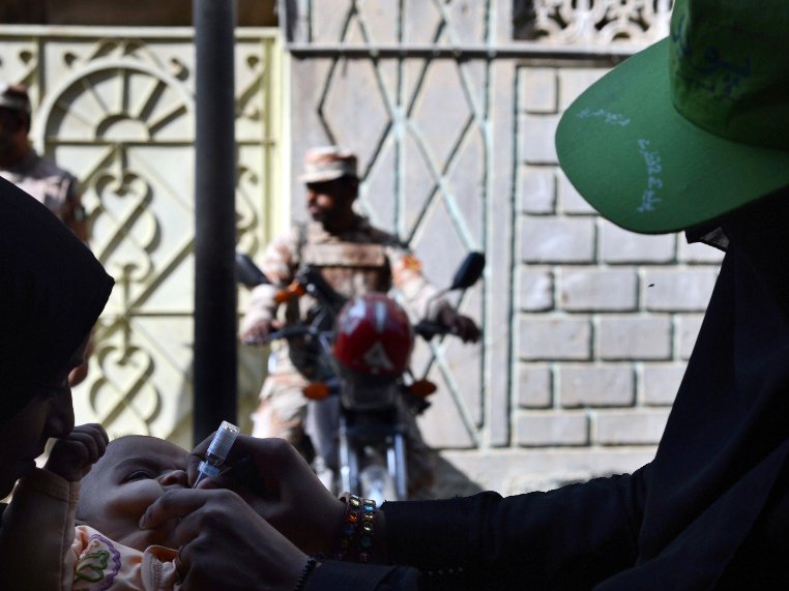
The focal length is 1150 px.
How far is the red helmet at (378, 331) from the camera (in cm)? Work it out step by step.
Opposite edges: (374, 292), (374, 378)
Real size ≈ 31.9 cm
Size in pixels = 378 - 292 = 86 px
Distance from the camera = focal length × real size / size in pixels = 1150 × 31.9 / 86 = 426.6 cm
